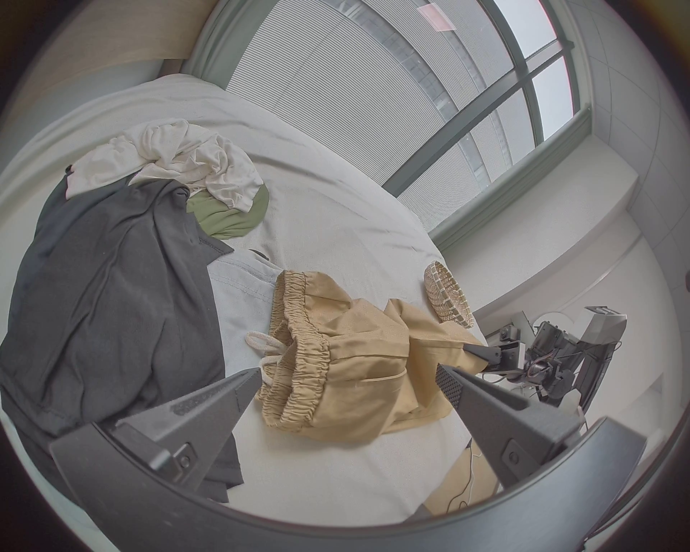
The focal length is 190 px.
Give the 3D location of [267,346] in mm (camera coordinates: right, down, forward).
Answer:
(-85, 77, 190)

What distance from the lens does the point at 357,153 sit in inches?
45.73

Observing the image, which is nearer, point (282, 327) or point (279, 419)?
point (279, 419)

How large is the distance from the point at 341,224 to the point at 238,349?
1.306 feet

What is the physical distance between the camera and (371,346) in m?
0.167

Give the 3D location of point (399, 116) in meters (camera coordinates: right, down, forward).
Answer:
(0.367, -1.070, 0.989)

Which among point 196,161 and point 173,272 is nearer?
point 173,272

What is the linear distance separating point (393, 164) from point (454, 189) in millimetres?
649

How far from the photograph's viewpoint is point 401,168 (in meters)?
1.343

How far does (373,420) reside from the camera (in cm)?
18.7

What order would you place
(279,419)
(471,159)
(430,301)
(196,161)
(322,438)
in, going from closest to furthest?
1. (279,419)
2. (322,438)
3. (196,161)
4. (430,301)
5. (471,159)

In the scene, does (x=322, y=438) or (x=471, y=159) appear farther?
(x=471, y=159)

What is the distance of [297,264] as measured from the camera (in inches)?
12.34

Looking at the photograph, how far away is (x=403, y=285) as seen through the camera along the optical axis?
53.6 cm

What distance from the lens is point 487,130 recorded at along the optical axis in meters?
1.002

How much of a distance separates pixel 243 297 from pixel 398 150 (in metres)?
1.493

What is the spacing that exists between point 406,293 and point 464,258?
178.9cm

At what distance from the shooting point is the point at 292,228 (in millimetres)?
355

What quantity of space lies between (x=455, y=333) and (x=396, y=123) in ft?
4.497

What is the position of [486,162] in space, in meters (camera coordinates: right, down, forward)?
(1.256, -1.007, 1.248)

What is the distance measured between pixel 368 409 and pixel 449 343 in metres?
0.173

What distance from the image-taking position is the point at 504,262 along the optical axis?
155.8cm

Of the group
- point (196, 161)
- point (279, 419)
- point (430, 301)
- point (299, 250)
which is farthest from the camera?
point (430, 301)
